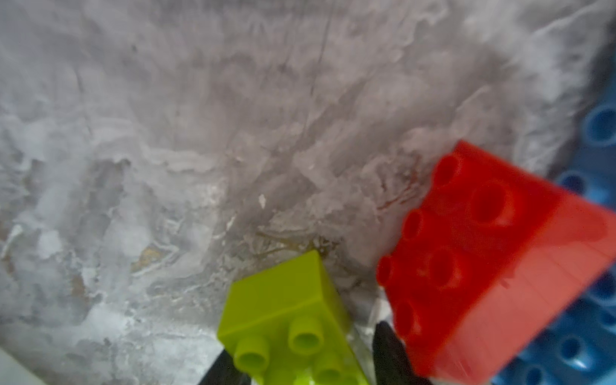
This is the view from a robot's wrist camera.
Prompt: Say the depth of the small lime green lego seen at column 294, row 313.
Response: 0.066 m

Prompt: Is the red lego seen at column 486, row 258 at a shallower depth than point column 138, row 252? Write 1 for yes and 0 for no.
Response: 1

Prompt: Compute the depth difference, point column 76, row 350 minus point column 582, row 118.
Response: 0.030 m

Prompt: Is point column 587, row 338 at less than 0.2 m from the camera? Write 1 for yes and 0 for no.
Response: 1

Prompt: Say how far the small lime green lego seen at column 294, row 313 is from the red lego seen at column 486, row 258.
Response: 0.046 m

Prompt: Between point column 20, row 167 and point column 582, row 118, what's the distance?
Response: 0.149 m

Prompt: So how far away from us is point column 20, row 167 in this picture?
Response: 0.067 m

